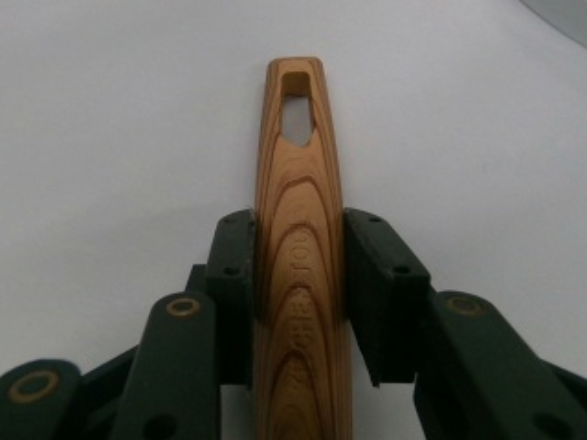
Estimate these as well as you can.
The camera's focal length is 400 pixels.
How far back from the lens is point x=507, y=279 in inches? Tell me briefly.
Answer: It's roughly 4.5 inches from the lens.
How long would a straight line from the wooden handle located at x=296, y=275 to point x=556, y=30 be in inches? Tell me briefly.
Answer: Approximately 4.6 inches.
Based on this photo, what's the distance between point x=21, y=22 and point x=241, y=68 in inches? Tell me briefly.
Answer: Just about 2.8 inches.
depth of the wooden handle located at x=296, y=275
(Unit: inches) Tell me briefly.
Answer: That's 3.4 inches.
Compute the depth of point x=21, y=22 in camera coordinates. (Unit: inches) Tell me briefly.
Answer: I'd say 4.5 inches.
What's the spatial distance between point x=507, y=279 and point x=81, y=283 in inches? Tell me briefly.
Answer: About 4.6 inches.
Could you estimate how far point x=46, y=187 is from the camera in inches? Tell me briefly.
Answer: Roughly 4.2 inches from the viewpoint.
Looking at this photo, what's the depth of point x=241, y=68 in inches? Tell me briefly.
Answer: 4.7 inches, roughly.
